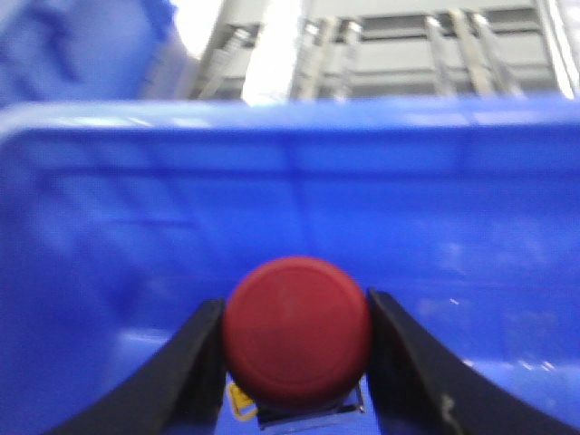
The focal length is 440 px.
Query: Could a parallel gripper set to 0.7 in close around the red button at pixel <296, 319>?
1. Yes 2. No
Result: 2
